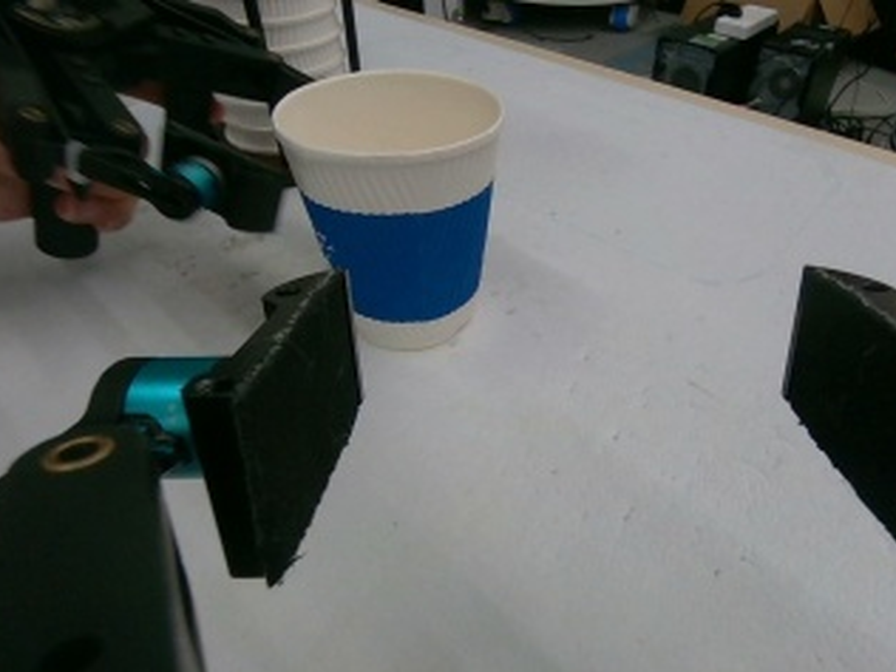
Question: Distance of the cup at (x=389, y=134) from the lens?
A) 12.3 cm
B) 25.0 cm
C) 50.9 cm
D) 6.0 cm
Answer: B

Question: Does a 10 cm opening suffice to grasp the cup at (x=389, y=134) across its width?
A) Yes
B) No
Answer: A

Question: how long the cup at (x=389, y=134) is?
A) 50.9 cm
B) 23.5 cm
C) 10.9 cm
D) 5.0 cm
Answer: C

